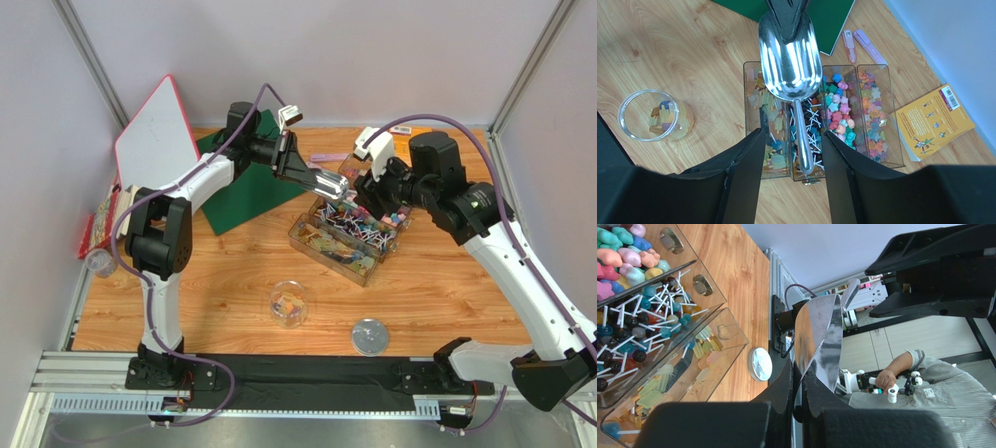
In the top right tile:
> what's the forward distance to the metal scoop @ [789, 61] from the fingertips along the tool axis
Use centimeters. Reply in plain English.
The metal scoop @ [789, 61] lies ahead of the gripper tips, along the gripper axis, by 8.8 centimeters.
